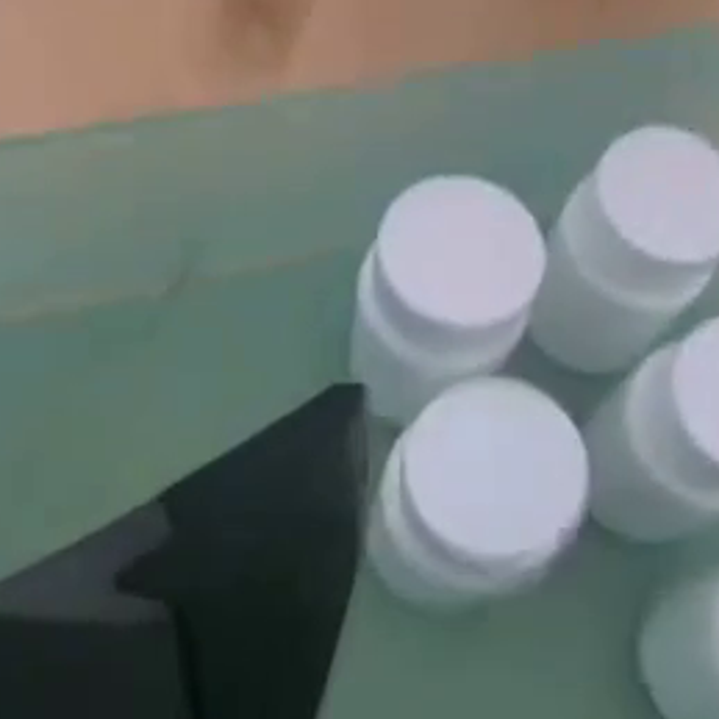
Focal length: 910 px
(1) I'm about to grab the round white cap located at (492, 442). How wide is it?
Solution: 4 centimeters
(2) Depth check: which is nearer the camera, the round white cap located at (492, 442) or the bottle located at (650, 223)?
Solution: the round white cap
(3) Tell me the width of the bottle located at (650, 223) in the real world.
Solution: 4 centimeters
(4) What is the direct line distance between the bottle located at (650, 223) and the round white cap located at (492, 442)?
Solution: 6 centimeters
